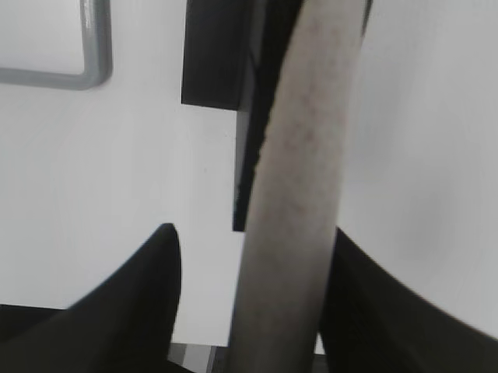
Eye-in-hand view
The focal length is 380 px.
The sideways and vertical offset from the gripper's axis to the black stand at (215, 54) is 0.014 metres to the left and 0.048 metres up.
Measured along the approach axis, the fingertips are short of the black stand at (215, 54) by 0.096 metres.
